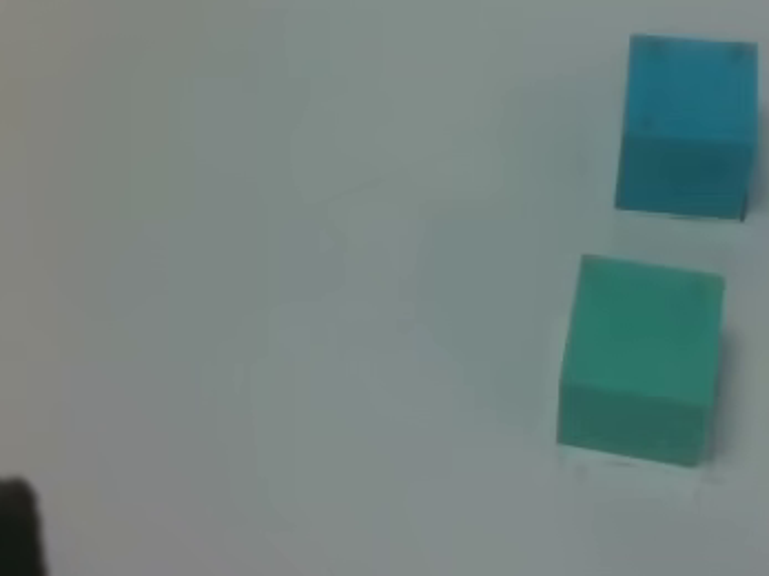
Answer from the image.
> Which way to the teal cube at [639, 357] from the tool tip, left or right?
right
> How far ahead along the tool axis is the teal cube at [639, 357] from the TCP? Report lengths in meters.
0.212 m
